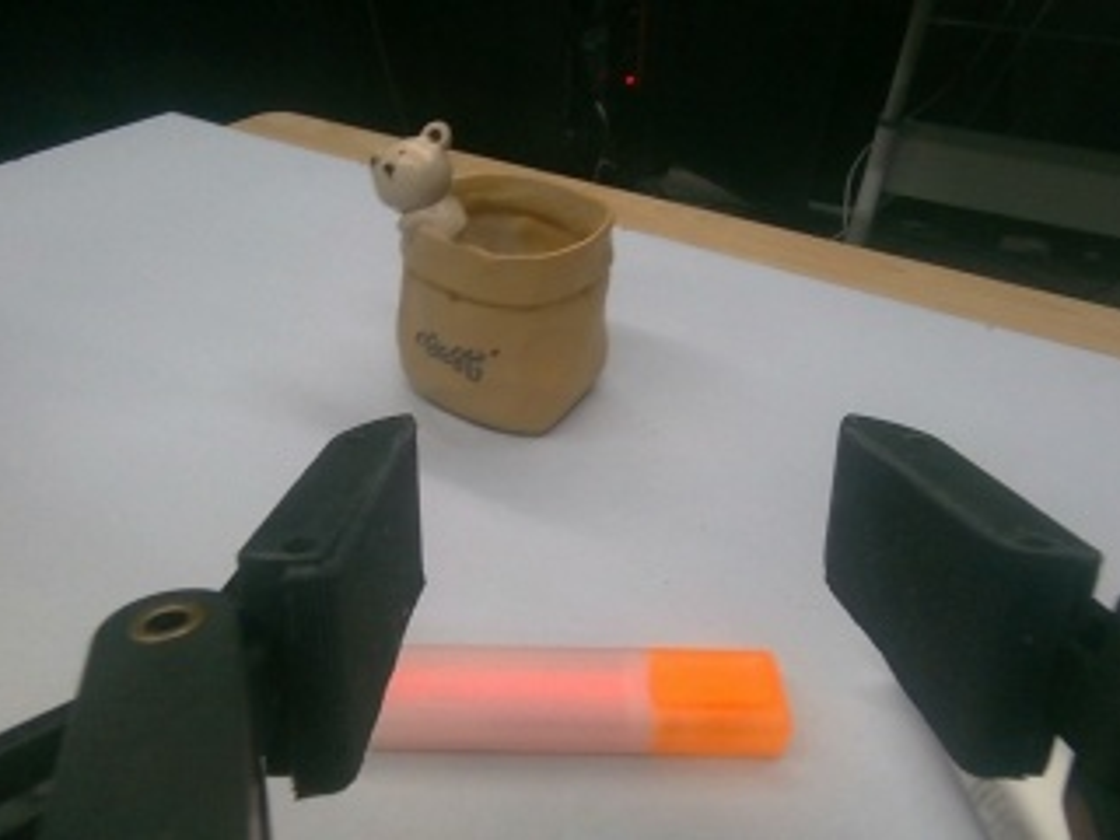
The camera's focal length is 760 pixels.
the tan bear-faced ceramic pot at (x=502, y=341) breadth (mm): 76
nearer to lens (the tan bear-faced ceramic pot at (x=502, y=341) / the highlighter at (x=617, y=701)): highlighter
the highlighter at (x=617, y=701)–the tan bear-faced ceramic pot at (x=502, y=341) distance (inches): 5.1
